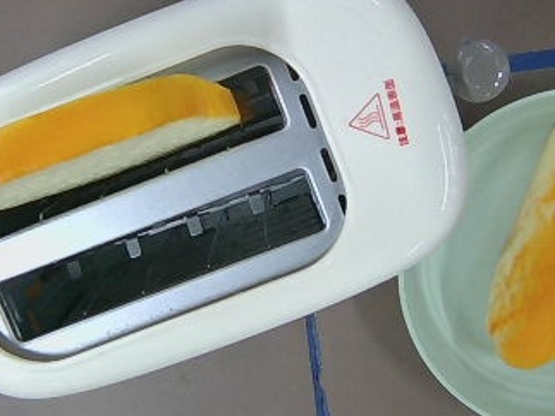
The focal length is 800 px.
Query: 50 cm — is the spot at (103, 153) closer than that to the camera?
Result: Yep
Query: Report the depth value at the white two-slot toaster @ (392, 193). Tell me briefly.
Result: Depth: 29.9 cm.
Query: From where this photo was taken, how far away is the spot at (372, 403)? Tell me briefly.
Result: About 48.6 cm from the camera.
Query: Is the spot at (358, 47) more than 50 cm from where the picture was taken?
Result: Nope
